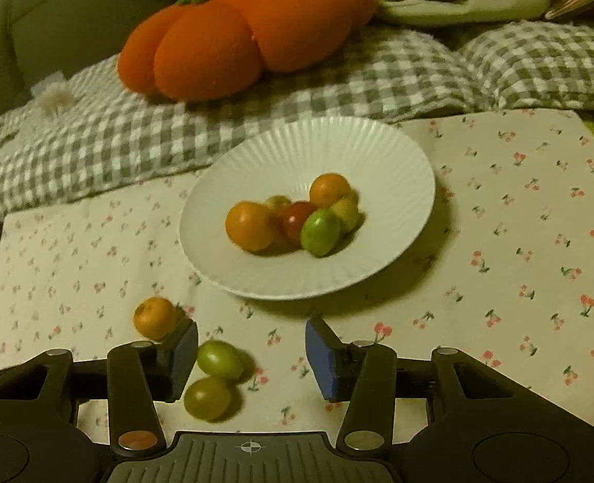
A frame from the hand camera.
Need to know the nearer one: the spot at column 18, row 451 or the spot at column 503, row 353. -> Comparing the spot at column 18, row 451 with the spot at column 503, row 353, the nearer to the camera is the spot at column 18, row 451.
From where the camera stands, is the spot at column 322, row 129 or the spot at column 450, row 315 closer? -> In the comparison between the spot at column 322, row 129 and the spot at column 450, row 315, the closer to the camera is the spot at column 450, row 315.
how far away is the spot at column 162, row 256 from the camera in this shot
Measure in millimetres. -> Looking through the camera, the spot at column 162, row 256 is about 356 mm away.
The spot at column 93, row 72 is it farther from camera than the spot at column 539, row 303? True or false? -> true
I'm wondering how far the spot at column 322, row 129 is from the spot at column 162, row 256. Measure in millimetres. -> The segment joining the spot at column 162, row 256 and the spot at column 322, row 129 has a length of 200 mm.
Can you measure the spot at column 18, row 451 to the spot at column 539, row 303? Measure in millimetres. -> The estimated distance from the spot at column 539, row 303 to the spot at column 18, row 451 is 283 mm.
